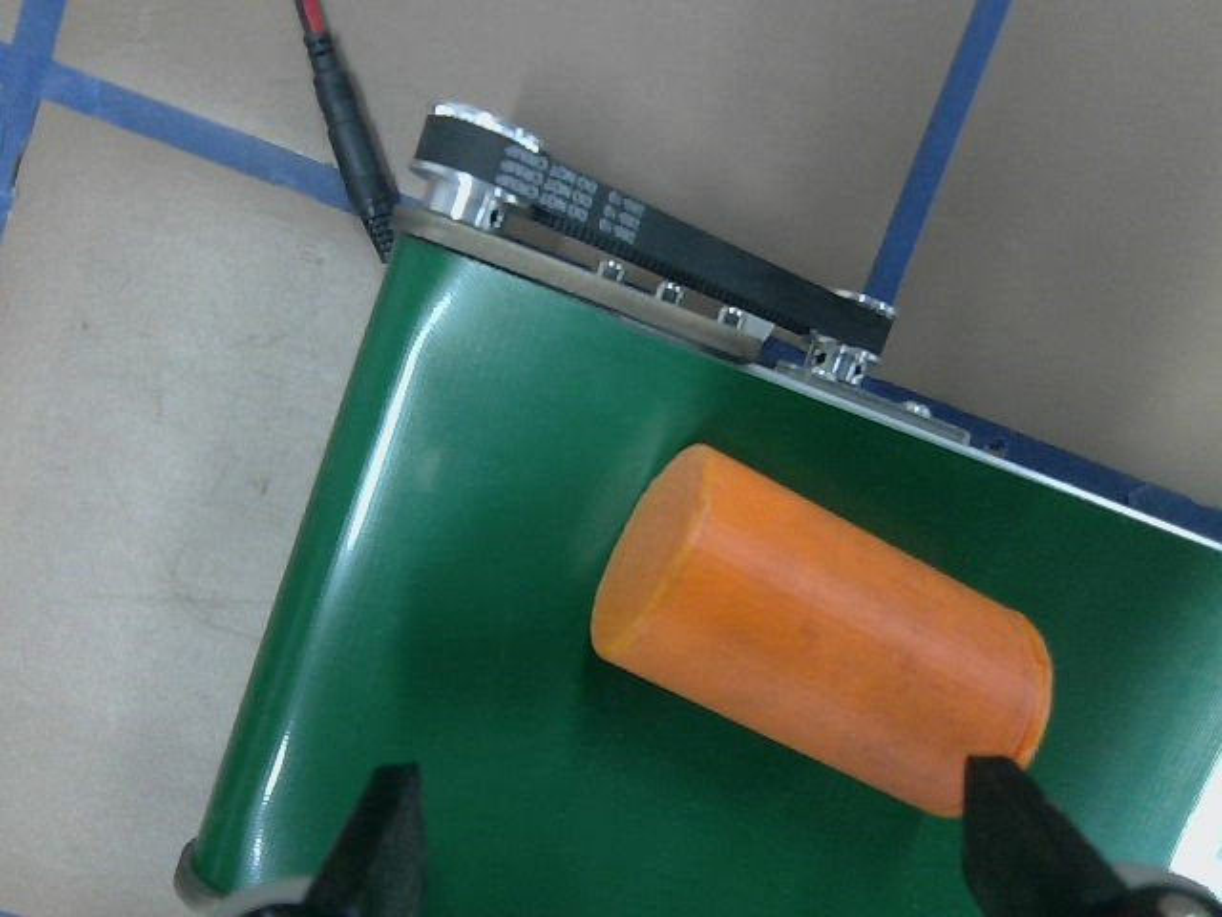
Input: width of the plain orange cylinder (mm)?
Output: ~43 millimeters.
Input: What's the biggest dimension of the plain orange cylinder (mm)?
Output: ~89 millimeters.
